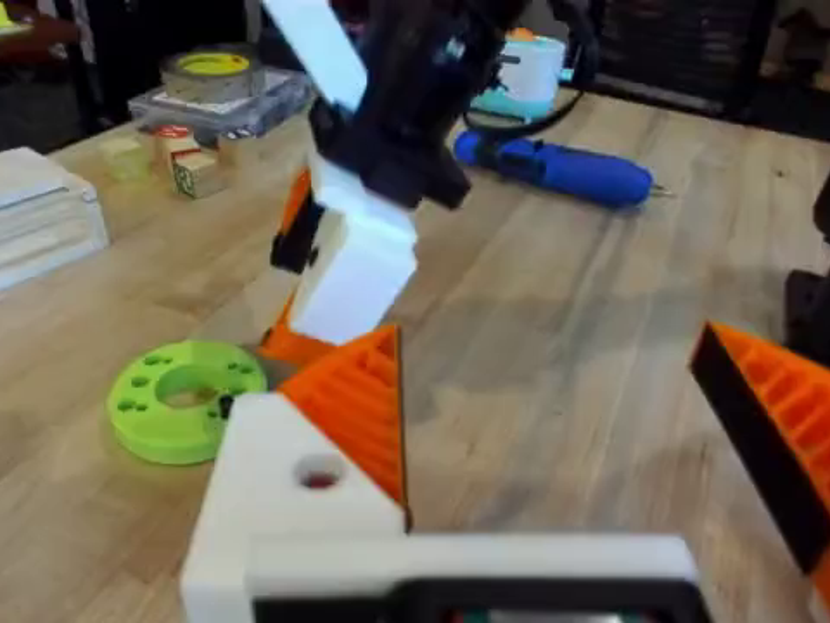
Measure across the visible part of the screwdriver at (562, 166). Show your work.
True span ≈ 4.3 cm
Opposite edges: (556, 190), (568, 147)
Span in the image = √((568 − 556)² + (190 − 147)²) = 45 px
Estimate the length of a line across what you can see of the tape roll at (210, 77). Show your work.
True span ≈ 10.8 cm
Opposite edges: (162, 83), (260, 69)
Span in the image = √((260 − 162)² + (83 − 69)²) = 99 px
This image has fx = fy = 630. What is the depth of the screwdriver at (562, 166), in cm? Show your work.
Distance from the camera = focal length × true span ÷ span in the image = 630 × 4.3 ÷ 45 = 60.2 cm
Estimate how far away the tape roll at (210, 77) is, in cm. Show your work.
Distance from the camera = focal length × true span ÷ span in the image = 630 × 10.8 ÷ 99 = 68.7 cm
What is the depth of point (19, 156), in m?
0.520
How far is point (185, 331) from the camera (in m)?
0.439
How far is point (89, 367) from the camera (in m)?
0.403
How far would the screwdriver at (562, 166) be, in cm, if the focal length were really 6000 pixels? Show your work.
Distance from the camera = focal length × true span ÷ span in the image = 6000 × 4.3 ÷ 45 = 573.3 cm
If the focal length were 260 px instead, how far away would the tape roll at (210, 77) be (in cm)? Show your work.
Distance from the camera = focal length × true span ÷ span in the image = 260 × 10.8 ÷ 99 = 28.4 cm
